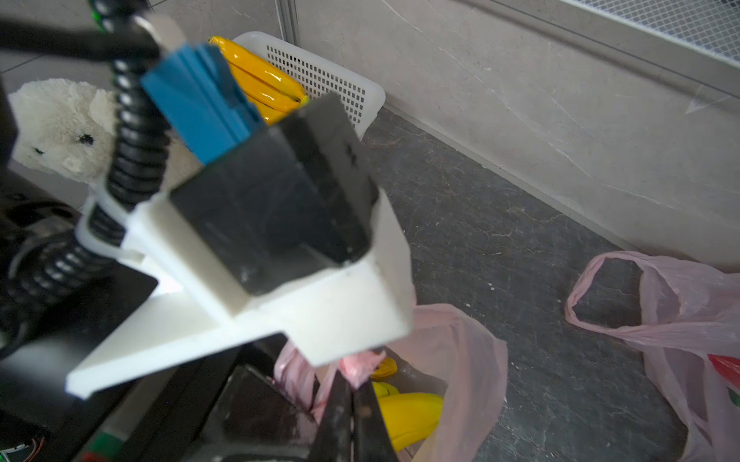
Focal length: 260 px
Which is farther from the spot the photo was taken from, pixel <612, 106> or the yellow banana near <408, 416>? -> pixel <612, 106>
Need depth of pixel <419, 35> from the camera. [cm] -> 48.3
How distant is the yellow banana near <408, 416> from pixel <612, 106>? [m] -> 0.484
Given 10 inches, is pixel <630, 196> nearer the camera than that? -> No.
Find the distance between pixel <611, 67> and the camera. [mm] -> 350
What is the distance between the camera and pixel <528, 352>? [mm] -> 384
